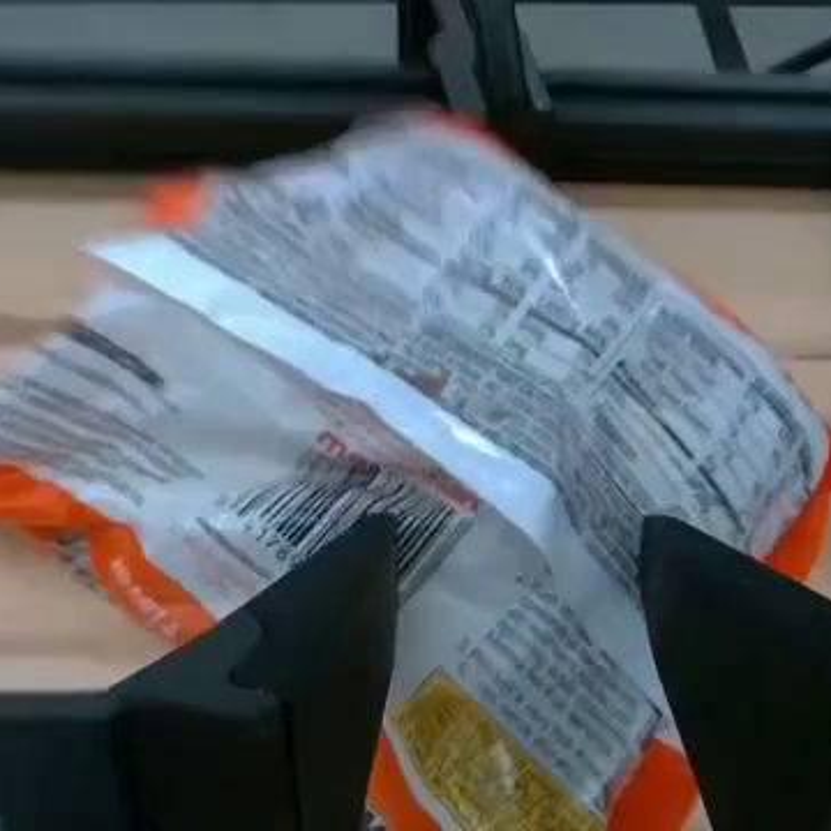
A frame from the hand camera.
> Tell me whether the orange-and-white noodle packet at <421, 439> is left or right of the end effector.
left
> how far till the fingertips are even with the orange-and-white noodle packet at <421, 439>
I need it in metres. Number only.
0.011
